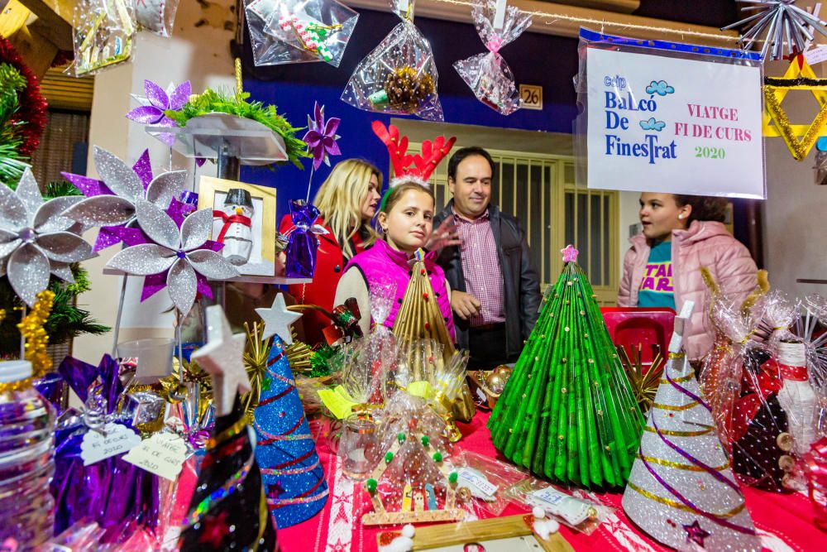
Input: Is the cardboard craft ornament at (412, 485)'s width bigger than 30 centimetres? Write 1 for yes and 0 for no.
Output: 0
Input: Is the reindeer antler headband at (415, 161)'s width bigger than 11 centimetres? Write 1 for yes and 0 for no.
Output: 1
Input: How much does the purple glitter flower ornament at (322, 137) measure along its longest side? Use centimetres.
Output: 17.4 centimetres
Input: Depth reading at the cardboard craft ornament at (412, 485)? Use centimetres.
Output: 75.6 centimetres
Input: Ranking the green tinsel garland at (245, 112) and the plastic wrapped gift bag at (107, 476) by distance from the camera, which comes out farther?
Output: the green tinsel garland
Input: What's the camera's distance to the reindeer antler headband at (415, 161)? Use centimetres.
Output: 147.1 centimetres
Input: Depth of the purple glitter flower ornament at (322, 137) from the viewer? Use centimetres.
Output: 127.1 centimetres
